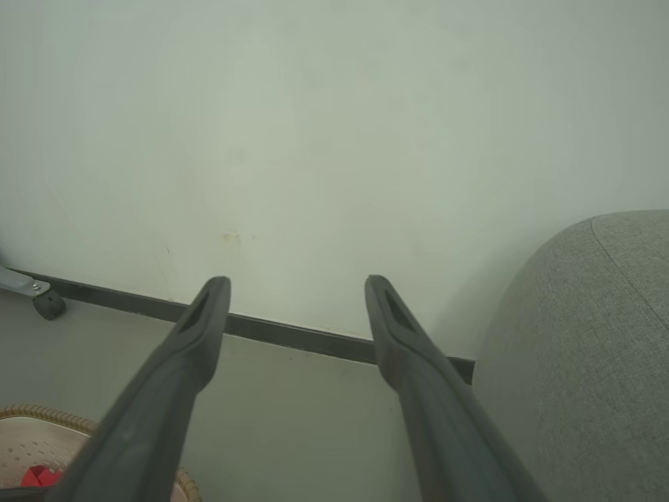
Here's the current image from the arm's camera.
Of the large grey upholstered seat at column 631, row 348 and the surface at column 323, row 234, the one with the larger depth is the surface at column 323, row 234.
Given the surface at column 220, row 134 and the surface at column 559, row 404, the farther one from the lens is the surface at column 220, row 134.
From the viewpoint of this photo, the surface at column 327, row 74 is 15 inches away.
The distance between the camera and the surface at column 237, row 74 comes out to 16 inches.
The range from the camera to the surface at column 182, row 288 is 24 inches.
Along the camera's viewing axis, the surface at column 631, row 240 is 10 inches out.
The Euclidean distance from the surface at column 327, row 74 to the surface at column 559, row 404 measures 14 inches.
